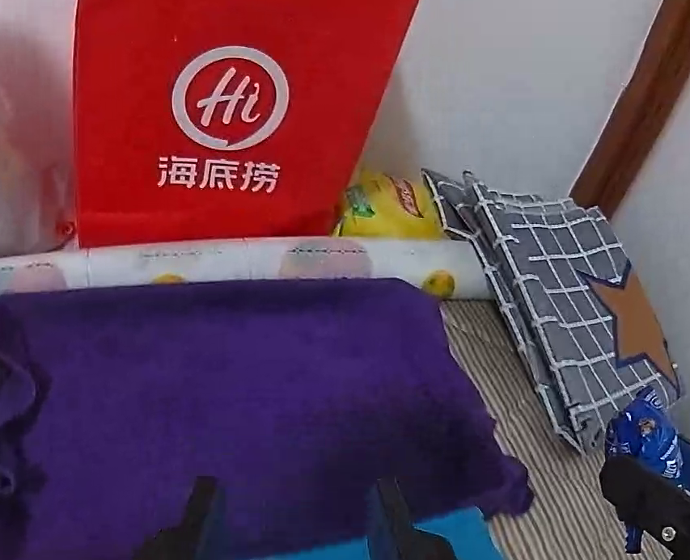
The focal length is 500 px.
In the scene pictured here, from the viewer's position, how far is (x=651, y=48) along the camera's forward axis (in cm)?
56.5

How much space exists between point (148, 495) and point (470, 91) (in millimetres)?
533

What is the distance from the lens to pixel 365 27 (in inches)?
12.88

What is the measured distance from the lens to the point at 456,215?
1.828ft

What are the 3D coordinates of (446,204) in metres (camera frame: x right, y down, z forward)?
(0.115, -0.089, 0.560)

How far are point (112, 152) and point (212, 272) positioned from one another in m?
0.121

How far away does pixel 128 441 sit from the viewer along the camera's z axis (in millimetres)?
279

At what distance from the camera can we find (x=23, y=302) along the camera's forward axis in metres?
0.298

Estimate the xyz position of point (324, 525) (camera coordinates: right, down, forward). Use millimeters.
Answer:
(-10, 149, 278)

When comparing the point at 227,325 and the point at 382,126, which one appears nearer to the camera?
the point at 227,325

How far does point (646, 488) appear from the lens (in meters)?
0.137

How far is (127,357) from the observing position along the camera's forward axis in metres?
0.327

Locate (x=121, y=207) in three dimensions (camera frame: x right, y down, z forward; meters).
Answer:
(-0.177, -0.064, 0.372)

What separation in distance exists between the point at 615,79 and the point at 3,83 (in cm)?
73.8

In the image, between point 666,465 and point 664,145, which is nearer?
point 666,465

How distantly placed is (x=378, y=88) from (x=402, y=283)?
167 millimetres

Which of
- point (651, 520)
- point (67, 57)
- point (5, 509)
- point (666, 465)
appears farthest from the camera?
point (67, 57)

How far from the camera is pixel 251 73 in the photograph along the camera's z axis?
33.3 cm

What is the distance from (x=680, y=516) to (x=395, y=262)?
1.124 feet

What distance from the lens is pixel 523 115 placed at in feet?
1.990

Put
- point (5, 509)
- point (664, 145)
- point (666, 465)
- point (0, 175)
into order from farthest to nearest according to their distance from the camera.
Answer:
point (664, 145)
point (0, 175)
point (5, 509)
point (666, 465)

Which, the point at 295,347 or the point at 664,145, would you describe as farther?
the point at 664,145

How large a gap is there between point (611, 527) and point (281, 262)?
14.23 inches
